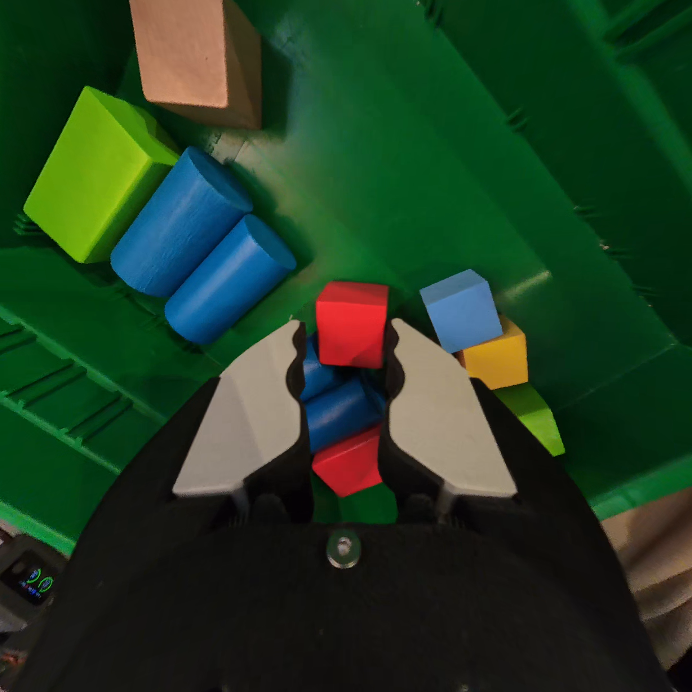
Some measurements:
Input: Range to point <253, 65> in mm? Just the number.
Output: 108
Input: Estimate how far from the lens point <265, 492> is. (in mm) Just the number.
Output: 66
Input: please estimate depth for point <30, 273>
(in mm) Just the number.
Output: 137
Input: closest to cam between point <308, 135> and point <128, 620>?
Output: point <128, 620>
